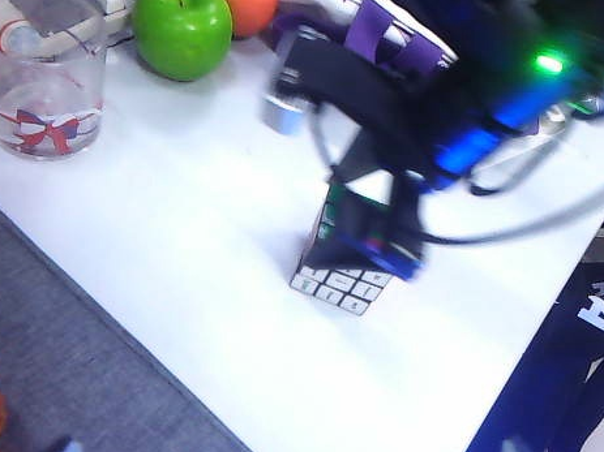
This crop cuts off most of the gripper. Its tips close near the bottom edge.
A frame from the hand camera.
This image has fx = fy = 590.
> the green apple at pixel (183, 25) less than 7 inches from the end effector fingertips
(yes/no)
No.
